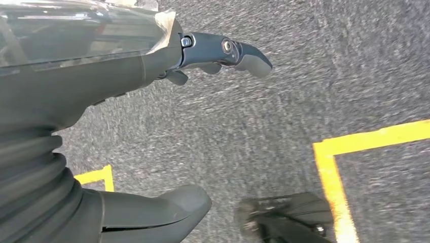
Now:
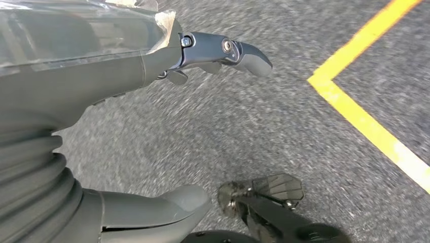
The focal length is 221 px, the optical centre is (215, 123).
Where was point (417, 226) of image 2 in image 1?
out of view
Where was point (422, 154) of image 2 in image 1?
out of view
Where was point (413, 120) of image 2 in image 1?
out of view
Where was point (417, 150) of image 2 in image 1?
out of view
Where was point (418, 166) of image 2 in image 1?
out of view
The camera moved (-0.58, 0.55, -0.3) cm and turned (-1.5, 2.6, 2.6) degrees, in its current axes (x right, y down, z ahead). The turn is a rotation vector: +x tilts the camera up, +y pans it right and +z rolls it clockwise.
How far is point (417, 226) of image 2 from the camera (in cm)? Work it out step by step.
In image 1: out of view, so can't triangulate
Estimated depth ≈ 29.7 cm
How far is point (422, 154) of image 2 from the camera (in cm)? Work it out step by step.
In image 1: out of view, so can't triangulate
Estimated depth ≈ 30.5 cm
